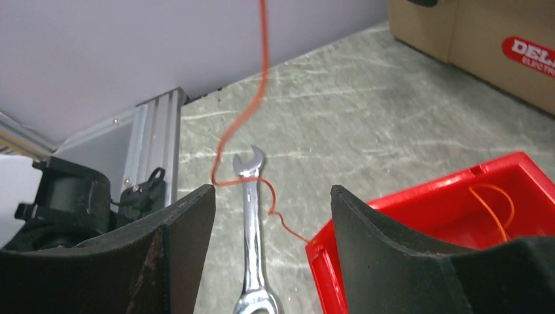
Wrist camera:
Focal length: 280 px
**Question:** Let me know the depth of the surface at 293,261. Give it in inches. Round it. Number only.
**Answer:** 11

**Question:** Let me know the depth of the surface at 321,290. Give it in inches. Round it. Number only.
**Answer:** 9

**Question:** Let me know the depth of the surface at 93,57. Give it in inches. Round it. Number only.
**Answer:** 18

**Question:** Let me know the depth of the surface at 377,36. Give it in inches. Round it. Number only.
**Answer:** 17

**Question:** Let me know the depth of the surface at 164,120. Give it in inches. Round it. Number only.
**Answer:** 19

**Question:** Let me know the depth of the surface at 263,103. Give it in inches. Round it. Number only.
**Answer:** 17

